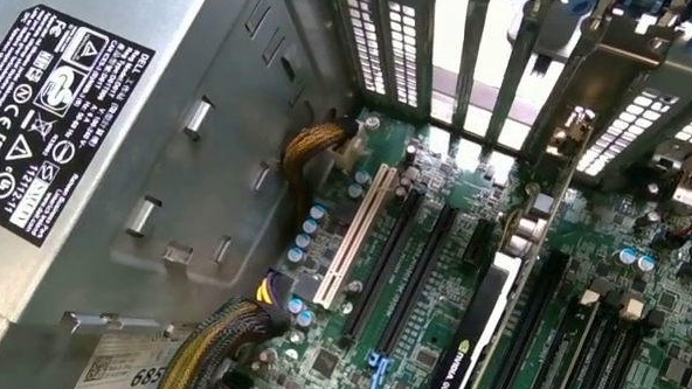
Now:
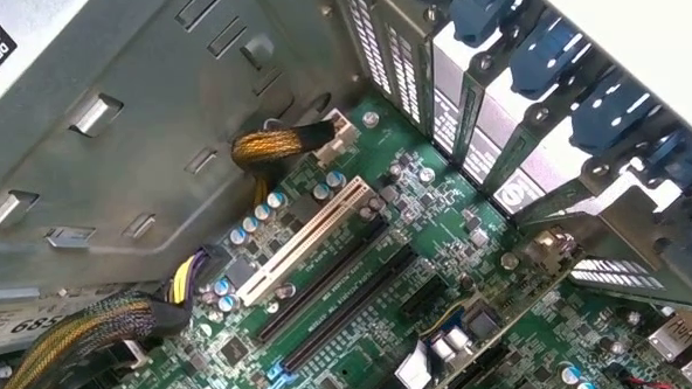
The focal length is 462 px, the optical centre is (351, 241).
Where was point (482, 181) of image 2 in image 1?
[484, 134]
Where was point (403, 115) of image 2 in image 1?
[398, 109]
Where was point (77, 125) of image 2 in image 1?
[189, 126]
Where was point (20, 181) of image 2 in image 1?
[152, 186]
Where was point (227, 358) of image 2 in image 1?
[321, 372]
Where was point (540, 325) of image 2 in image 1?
[581, 229]
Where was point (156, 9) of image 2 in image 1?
[235, 17]
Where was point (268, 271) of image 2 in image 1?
[334, 271]
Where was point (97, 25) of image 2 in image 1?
[204, 28]
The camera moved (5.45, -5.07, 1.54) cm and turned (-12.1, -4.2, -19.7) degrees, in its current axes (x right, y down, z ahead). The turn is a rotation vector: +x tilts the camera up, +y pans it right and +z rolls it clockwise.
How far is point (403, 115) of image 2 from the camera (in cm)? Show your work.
Match in image 1: (398, 109)
Lens distortion: small
With the camera's turn undone = (398, 109) rotated by (12.1, 4.2, 19.7) degrees = (501, 27)
Disparity in x = 501 - 403 = 98 px
Pixels from centre = 501 - 351 = 150 px
Depth = (focal length * move right - pixels from centre * move ahead) / disparity = (462 * 5.45 - 150 * 1.54) / 98 = (2517.9 - 231) / 98 = 2286.9 / 98 = 23.3 cm
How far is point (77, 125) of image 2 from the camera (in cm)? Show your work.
Match in image 1: (189, 126)
Lens distortion: small
With the camera's turn undone = (189, 126) rotated by (12.1, 4.2, 19.7) degrees = (281, -27)
Disparity in x = 281 - 77 = 204 px
Pixels from centre = 281 - 351 = -70 px
Depth = (focal length * move right - pixels from centre * move ahead) / disparity = (462 * 5.45 - (-70) * 1.54) / 204 = (2517.9 - (-107.8)) / 204 = 2625.7 / 204 = 12.9 cm
